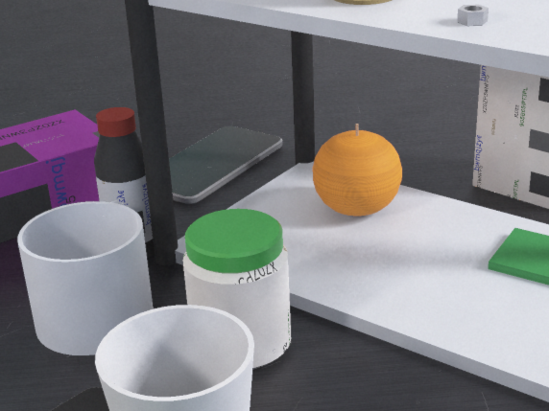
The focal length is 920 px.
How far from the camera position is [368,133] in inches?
30.73

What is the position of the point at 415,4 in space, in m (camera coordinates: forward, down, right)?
(0.595, -0.130, 0.091)

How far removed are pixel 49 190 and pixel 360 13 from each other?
35.9 cm

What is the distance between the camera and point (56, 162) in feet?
2.646

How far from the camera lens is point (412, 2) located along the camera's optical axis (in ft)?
1.966

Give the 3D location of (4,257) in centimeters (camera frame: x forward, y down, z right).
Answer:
(78.3, 4.4, -22.9)

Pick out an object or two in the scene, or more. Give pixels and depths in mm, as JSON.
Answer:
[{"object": "jar", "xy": [242, 275], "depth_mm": 594}, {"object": "tile", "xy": [538, 258], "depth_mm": 710}, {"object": "nut", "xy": [472, 14], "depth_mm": 546}, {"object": "box", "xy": [7, 178], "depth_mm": 785}]

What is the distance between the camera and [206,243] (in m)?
0.599

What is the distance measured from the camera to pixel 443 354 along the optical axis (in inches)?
24.71

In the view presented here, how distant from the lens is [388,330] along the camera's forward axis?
2.131ft

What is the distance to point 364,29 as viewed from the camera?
1.838 ft

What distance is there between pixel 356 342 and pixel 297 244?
12.8 cm

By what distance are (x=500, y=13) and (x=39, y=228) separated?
0.359 m

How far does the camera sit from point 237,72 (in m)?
1.172
